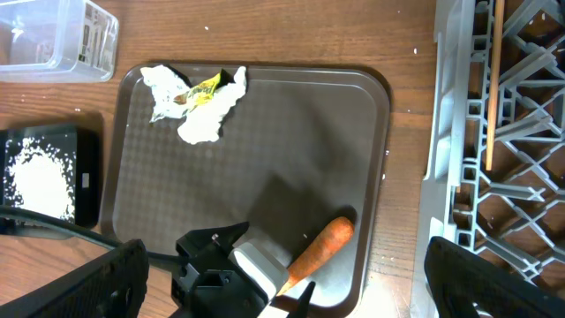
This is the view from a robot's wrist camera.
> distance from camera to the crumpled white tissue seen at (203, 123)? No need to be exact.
387 mm
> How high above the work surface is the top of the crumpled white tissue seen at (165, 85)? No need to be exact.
23 mm
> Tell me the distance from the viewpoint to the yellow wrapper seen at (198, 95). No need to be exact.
389 mm
